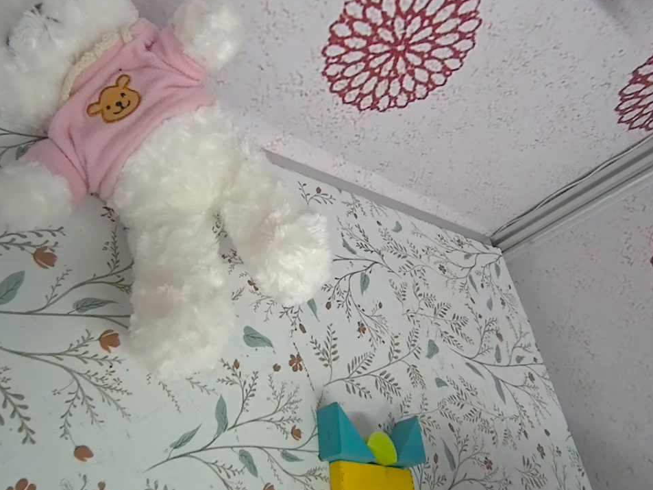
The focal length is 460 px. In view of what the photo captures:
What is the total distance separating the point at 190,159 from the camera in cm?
33.9

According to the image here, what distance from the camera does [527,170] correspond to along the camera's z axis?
71.1 centimetres

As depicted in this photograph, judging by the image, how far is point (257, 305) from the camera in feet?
1.39

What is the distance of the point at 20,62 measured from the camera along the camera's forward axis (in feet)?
1.01

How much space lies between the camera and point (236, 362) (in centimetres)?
38.1

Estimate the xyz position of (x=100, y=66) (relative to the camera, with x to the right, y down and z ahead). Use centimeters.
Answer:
(-16.4, -12.0, 32.4)

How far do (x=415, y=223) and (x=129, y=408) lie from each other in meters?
0.46

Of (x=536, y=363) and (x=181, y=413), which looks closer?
(x=181, y=413)

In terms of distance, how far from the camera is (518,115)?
61.6 centimetres

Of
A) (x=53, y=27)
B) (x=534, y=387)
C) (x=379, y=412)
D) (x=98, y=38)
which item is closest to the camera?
(x=53, y=27)

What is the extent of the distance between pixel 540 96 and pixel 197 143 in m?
0.45

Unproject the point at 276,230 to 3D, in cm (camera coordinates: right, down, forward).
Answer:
(-3.8, -0.9, 33.0)

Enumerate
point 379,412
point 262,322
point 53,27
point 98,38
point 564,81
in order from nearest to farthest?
point 53,27
point 98,38
point 262,322
point 379,412
point 564,81

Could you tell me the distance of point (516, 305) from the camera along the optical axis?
29.06 inches

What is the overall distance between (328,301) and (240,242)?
0.16 metres

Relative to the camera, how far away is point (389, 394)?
18.74 inches

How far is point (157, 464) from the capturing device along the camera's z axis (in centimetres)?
30.8

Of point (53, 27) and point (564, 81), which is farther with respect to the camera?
point (564, 81)

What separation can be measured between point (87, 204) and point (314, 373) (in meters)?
0.24

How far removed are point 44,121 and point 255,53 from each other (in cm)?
21.7

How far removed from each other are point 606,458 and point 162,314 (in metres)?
0.71

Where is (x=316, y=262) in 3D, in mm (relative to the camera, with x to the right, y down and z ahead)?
(-9, 13, 336)

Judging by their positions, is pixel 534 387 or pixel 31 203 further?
pixel 534 387
